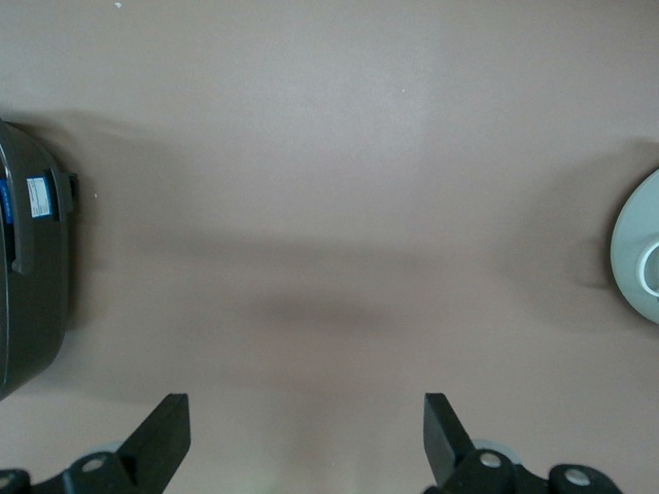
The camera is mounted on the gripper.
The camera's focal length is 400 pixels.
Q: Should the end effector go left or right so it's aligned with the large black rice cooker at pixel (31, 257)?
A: The large black rice cooker at pixel (31, 257) lies to the gripper's left.
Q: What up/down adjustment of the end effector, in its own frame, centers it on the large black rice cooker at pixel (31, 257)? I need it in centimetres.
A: The up/down offset of the large black rice cooker at pixel (31, 257) from the tool axis, in gripper coordinates, is 3.2 cm up.
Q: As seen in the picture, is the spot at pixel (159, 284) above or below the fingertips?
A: The spot at pixel (159, 284) appears above the fingertips in the picture.
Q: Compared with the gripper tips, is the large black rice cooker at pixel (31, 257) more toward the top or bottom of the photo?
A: The large black rice cooker at pixel (31, 257) is nearer the top of the photo than the gripper tips.
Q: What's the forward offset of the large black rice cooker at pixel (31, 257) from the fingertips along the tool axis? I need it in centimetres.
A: The large black rice cooker at pixel (31, 257) lies ahead of the gripper tips, along the gripper axis, by 27.0 cm.
